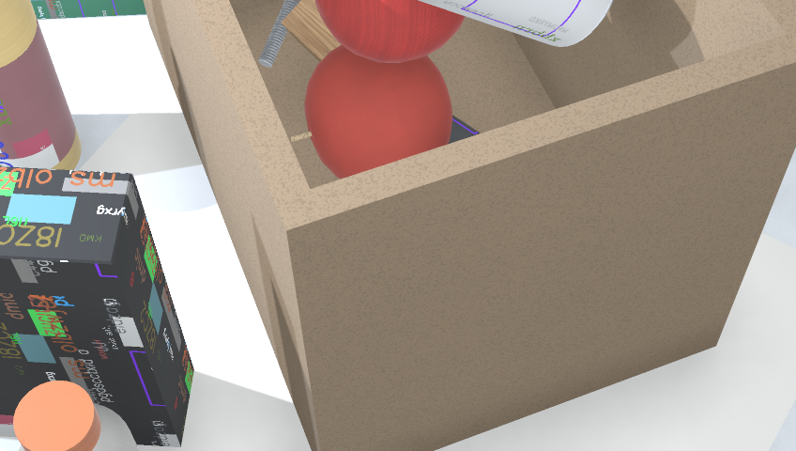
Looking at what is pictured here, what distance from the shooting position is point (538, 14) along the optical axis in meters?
0.54

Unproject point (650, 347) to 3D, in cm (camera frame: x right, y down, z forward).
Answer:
(11.6, 5.6, 61.8)

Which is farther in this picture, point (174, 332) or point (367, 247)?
point (174, 332)

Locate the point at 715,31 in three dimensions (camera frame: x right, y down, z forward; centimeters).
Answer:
(12.2, -7.5, 51.6)

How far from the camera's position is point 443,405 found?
0.58 metres

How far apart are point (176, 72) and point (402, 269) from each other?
25.3cm

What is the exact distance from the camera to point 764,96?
0.47 meters

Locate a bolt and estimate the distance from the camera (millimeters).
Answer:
(276, 35), 690 millimeters

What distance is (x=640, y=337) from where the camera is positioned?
1.984 ft

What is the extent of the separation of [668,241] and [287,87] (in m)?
0.27

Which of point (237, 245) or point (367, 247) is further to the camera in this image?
point (237, 245)

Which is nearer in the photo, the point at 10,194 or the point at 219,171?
the point at 10,194

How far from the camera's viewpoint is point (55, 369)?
0.56 metres

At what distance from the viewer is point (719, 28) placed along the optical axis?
0.51 meters

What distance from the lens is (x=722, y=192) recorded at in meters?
0.52

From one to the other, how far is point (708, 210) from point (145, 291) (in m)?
0.23

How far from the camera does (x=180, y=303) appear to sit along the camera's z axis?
2.182 ft

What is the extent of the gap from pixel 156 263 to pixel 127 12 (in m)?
0.26
